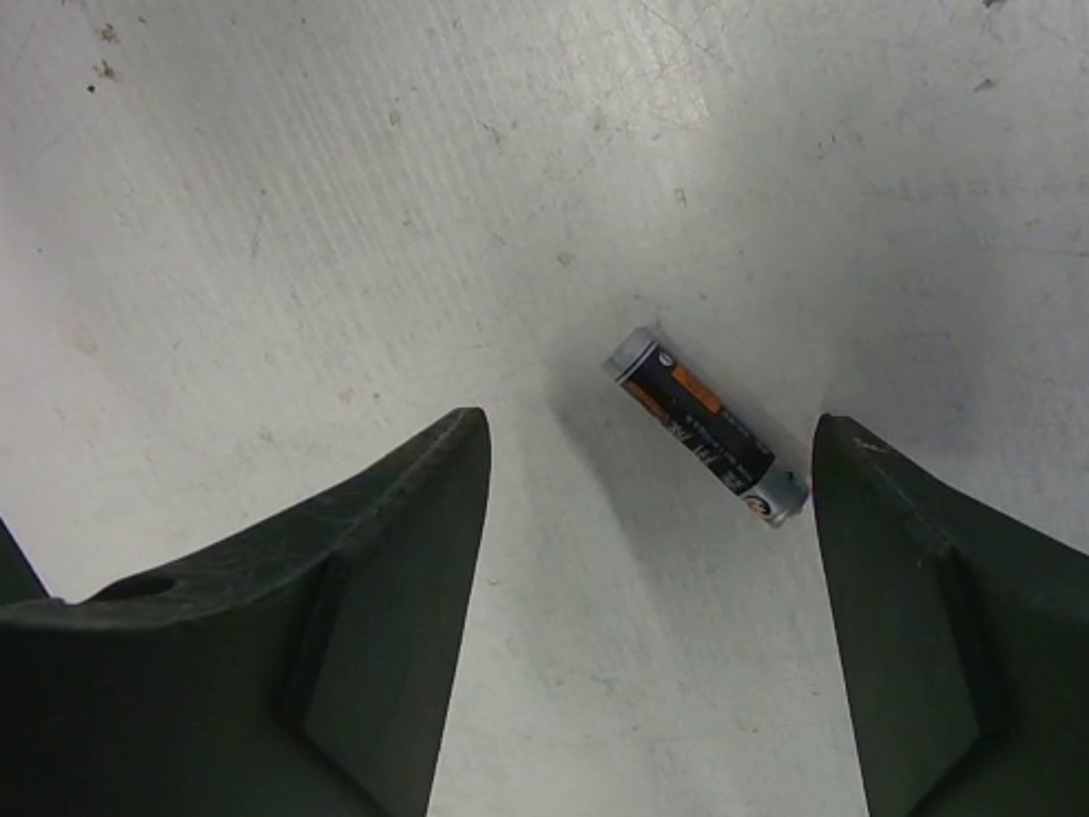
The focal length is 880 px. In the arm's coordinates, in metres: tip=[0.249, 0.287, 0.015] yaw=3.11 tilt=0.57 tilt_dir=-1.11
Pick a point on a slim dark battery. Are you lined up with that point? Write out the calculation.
Slim dark battery: at (640, 364)
Where the gripper would land: (655, 424)
Offset right in the picture ≈ -0.003 m
Offset up in the picture ≈ 0.011 m
Picture right, in the arm's axes = (cos(yaw), sin(yaw)) = (cos(3.11), sin(3.11)) = (-1.000, 0.032)
Picture up, in the arm's axes = (-sin(yaw), cos(yaw)) = (-0.032, -1.000)
Move = offset right × picture right + offset up × picture up = -0.003 × (-1.000, 0.032) + 0.011 × (-0.032, -1.000) = (0.003, -0.011) m
Goal = tip + move = (0.249, 0.287) + (0.003, -0.011) = (0.252, 0.276) m
Distance to move = √(0.003² + (-0.011)²) = 0.011 m
Lined up (within 0.02 m)? 0.011 < 0.02, so yes
